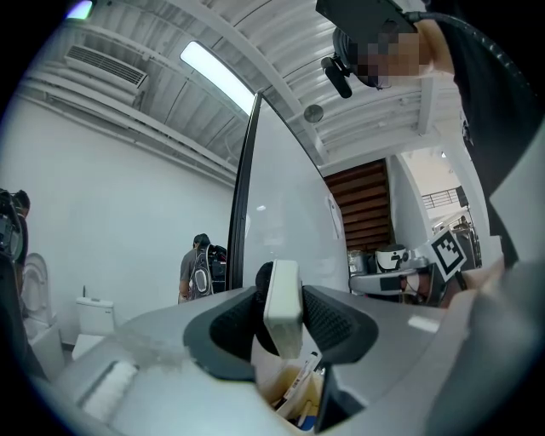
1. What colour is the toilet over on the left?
The toilet is white.
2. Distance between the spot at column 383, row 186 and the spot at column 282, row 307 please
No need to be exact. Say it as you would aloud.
One hundred seven inches.
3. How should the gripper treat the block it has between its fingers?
Keep a steady, even grip on both sides so the block doesn't twist or slip out.
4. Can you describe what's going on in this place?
This is a wide fisheye view of an indoor space with white walls, a ribbed ceiling and a bright strip light. A gripper in the foreground holds a small block above a pale surface, with a large white board standing behind it. A person wearing headgear leans in at the upper right, and someone with a backpack stands in the background near the board.
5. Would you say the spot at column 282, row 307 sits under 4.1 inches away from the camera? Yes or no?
Yes.
